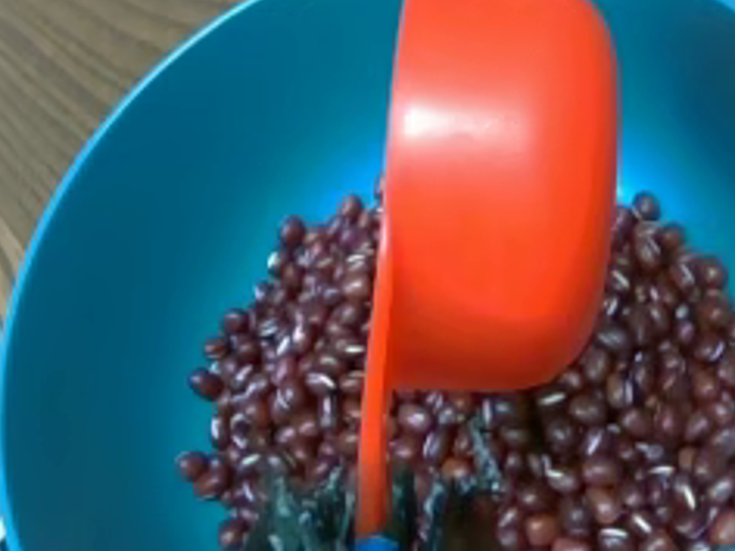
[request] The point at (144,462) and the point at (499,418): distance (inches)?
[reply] about 3.1 in
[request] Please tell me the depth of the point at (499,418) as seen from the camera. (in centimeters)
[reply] about 21.6 cm
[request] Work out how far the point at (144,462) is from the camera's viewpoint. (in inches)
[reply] about 8.9 in
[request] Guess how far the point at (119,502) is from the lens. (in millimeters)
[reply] about 215 mm
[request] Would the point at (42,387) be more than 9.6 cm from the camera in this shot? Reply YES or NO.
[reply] YES
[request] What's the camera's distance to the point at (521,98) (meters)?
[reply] about 0.117 m
